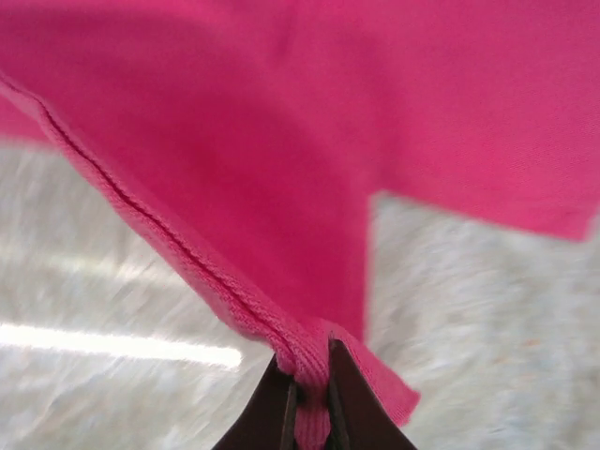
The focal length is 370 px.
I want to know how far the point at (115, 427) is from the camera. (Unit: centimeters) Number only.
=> 23.3
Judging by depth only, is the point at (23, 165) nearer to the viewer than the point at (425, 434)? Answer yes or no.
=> Yes.
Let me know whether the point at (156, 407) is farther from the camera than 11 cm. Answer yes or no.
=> Yes.
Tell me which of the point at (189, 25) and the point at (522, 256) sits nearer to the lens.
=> point at (189, 25)
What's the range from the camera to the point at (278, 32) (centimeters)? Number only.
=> 20.5
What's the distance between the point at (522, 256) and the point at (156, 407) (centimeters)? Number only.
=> 26.6
